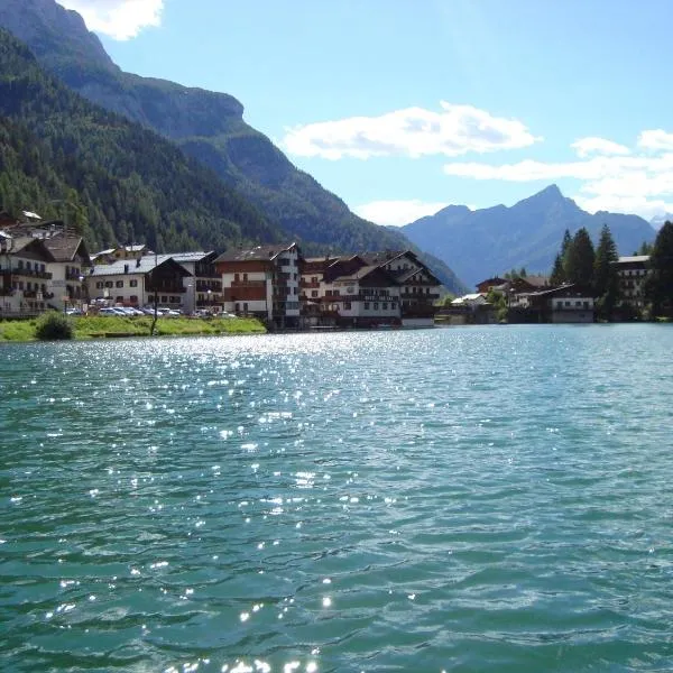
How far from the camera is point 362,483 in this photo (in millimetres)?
17328

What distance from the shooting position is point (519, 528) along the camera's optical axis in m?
13.7

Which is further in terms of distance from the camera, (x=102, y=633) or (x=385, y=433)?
(x=385, y=433)

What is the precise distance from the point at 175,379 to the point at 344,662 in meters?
38.1

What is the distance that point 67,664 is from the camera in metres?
8.77

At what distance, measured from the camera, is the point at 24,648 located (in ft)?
30.2

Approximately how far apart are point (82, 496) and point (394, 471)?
288 inches

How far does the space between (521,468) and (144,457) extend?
33.9 feet

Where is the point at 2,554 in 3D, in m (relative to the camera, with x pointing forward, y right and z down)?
(12.77, -5.65, 3.70)

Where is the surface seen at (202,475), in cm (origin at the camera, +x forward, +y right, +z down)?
(1869, -333, 344)

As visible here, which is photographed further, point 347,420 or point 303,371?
point 303,371

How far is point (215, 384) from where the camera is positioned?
1692 inches

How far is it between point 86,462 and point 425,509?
10.1 metres

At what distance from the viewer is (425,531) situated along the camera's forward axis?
13.6 meters

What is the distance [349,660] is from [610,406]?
24.1 meters

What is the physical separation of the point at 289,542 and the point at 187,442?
11.2 metres

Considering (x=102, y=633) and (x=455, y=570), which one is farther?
(x=455, y=570)

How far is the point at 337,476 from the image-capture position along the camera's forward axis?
18.3 meters

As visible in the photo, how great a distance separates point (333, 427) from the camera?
2600 cm

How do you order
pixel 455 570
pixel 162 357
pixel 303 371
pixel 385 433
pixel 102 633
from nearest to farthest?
1. pixel 102 633
2. pixel 455 570
3. pixel 385 433
4. pixel 303 371
5. pixel 162 357

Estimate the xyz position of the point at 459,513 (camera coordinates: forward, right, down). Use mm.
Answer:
(14742, 2404, 3457)

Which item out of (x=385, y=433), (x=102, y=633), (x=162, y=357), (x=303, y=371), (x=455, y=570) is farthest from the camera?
(x=162, y=357)

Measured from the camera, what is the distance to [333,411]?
30.6 metres
